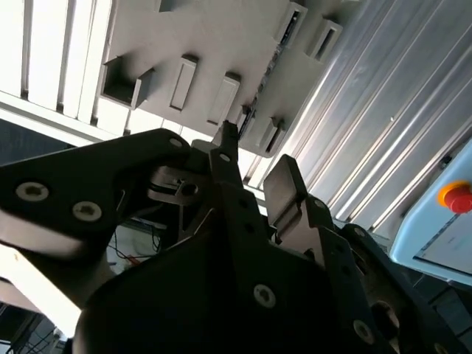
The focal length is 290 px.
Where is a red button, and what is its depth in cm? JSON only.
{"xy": [458, 199], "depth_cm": 31.8}
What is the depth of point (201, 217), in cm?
10.2
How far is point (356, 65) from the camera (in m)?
0.30
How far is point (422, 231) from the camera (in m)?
0.37
